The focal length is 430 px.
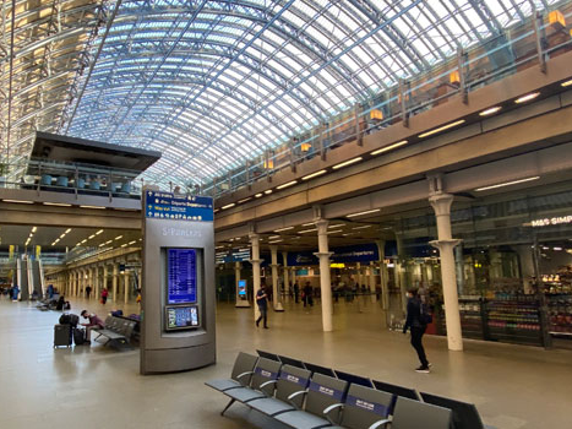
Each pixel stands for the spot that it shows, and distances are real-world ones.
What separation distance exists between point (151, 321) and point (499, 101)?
8569 mm

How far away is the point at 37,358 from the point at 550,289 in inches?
559

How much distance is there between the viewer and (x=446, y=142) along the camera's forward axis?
11.4 m

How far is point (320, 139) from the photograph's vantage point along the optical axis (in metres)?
14.2

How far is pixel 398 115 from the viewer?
11913 mm

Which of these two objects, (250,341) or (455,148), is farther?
(250,341)

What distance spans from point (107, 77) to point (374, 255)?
2527 centimetres

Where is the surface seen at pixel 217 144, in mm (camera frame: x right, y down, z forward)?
(-7656, -7722, 46766)

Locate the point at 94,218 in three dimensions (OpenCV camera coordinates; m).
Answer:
(-8.88, 0.20, 19.13)

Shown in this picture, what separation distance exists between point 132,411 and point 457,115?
8.91 m

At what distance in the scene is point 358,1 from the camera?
27.6 meters

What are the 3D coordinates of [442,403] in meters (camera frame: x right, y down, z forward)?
(1.50, 1.84, 4.41)

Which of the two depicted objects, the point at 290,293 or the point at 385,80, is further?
the point at 290,293

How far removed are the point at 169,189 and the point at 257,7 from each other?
18808mm

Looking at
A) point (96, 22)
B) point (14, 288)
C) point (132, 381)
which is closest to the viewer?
point (132, 381)

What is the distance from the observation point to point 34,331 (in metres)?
16.8

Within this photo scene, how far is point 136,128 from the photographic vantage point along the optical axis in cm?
4910

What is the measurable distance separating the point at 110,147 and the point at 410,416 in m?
21.2

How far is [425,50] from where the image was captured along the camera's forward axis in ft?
98.6

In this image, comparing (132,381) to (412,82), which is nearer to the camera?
(132,381)

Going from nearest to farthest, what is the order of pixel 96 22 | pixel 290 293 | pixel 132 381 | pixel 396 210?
pixel 132 381 → pixel 396 210 → pixel 96 22 → pixel 290 293

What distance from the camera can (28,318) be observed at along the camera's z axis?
23773mm

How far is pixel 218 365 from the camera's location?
388 inches
